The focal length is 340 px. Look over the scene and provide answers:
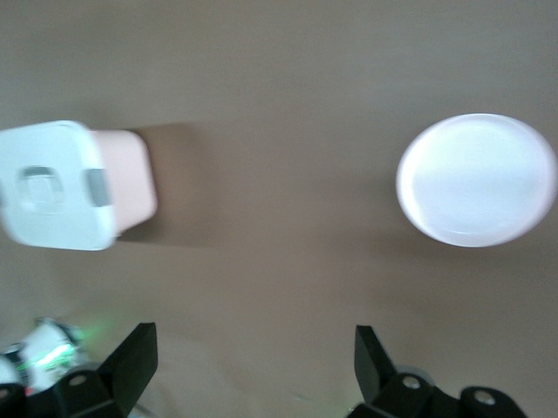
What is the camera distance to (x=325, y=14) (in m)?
0.495

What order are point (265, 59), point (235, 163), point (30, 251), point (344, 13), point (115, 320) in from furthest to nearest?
point (30, 251) > point (115, 320) > point (235, 163) > point (265, 59) > point (344, 13)

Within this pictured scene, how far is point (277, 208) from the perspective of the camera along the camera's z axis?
2.005ft

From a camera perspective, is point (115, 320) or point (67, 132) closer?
point (67, 132)

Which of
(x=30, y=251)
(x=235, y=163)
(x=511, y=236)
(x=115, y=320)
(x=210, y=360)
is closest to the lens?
(x=511, y=236)

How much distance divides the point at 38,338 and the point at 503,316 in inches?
47.33

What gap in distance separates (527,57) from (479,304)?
0.344 m

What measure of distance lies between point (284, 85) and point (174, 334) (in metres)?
0.634

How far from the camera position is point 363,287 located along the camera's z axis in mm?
579

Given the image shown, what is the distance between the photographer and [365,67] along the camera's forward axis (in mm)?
491

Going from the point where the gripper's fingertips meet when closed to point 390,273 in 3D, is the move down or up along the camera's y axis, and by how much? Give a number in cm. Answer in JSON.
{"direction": "down", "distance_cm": 4.3}

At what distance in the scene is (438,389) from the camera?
4.06 inches

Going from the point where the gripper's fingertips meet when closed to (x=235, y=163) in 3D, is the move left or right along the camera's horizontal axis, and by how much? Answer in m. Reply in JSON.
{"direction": "left", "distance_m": 0.073}

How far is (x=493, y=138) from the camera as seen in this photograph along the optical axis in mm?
441

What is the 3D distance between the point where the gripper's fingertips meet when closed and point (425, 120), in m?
0.423

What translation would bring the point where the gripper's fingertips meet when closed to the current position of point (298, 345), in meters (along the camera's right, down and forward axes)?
(0.046, 0.208, 0.505)

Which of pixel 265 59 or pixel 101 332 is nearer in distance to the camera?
pixel 265 59

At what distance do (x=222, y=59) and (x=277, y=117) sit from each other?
5.62 inches

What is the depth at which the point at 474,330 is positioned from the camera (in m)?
0.518

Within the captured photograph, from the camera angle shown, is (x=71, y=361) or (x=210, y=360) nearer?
(x=210, y=360)

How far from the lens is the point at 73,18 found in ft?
2.299

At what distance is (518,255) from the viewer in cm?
46.8

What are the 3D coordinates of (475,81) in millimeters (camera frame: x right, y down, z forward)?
(256, -170, 439)

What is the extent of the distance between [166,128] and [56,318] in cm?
77.9

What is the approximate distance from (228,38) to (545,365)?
706mm

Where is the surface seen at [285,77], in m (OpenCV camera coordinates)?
(0.007, -0.215, 0.545)

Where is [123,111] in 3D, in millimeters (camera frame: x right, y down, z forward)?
(-333, -210, 707)
